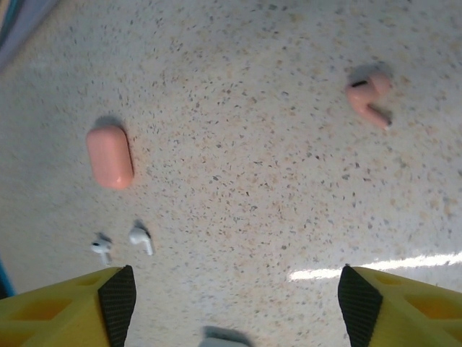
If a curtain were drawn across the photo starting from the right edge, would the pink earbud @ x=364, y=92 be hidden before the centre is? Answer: Yes
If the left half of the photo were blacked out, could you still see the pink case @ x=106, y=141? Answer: No
